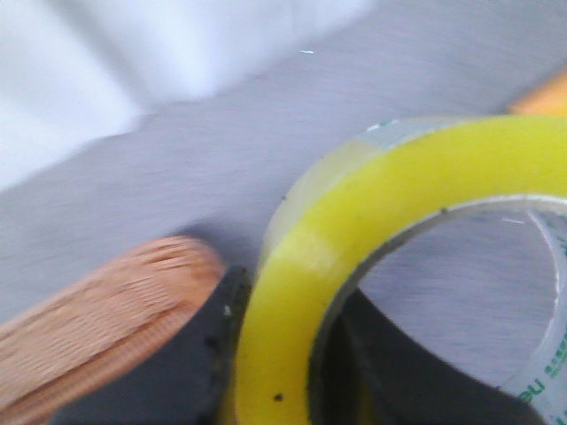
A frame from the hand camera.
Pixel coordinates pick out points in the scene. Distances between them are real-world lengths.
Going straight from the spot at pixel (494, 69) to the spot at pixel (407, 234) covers 37.5 centimeters.
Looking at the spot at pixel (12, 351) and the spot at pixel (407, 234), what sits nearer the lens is the spot at pixel (407, 234).
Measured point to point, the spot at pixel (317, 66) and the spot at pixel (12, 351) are 33.8 centimeters apart.
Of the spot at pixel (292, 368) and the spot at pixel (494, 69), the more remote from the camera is the spot at pixel (494, 69).
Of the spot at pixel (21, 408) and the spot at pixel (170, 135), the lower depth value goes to the spot at pixel (21, 408).
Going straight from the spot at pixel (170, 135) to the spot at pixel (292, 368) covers 35.6 centimeters.
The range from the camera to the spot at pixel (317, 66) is 41.5 centimeters.
